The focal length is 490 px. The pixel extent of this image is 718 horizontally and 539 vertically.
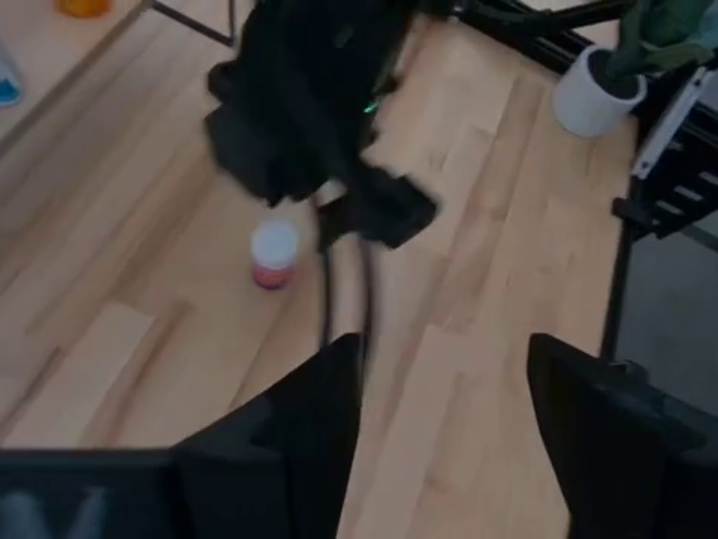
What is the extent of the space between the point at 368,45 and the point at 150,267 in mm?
335

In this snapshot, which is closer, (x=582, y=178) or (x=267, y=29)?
(x=267, y=29)

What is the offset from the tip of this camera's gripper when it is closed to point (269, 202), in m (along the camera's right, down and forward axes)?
(-0.070, -0.058, 0.172)

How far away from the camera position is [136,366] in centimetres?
42.5

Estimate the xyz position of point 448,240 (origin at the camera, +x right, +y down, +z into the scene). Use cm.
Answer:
(10.0, -3.2, 53.3)

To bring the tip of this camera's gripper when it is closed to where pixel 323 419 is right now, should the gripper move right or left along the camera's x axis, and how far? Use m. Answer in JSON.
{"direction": "left", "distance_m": 0.026}

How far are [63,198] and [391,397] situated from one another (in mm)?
351

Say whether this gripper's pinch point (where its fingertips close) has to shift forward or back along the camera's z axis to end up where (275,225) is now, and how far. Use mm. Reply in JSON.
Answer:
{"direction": "forward", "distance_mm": 307}

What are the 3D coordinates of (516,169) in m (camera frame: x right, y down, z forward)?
(0.198, -0.125, 0.592)

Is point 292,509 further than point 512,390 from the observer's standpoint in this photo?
No

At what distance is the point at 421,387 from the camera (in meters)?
0.466

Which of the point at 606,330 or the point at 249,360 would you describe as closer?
the point at 249,360

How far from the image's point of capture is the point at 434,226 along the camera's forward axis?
53.6 centimetres

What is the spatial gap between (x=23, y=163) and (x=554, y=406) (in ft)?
1.725

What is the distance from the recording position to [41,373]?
410 mm

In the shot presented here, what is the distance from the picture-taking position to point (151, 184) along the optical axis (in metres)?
0.488

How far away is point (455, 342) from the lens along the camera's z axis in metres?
0.490

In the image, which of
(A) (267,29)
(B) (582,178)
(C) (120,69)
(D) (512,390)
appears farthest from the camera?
(B) (582,178)

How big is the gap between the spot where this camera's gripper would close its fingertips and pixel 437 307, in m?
0.397

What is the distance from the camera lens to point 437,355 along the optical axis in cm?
48.1

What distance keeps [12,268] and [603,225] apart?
62.3 cm

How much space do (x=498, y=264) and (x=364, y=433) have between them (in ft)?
0.777

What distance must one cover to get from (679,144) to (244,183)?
0.689 m

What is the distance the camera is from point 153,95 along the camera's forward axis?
52.5cm

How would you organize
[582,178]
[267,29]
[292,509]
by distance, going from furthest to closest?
[582,178] → [267,29] → [292,509]

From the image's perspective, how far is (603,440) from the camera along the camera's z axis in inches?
2.78

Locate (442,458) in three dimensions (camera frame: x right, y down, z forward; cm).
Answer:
(7.8, 17.7, 44.5)
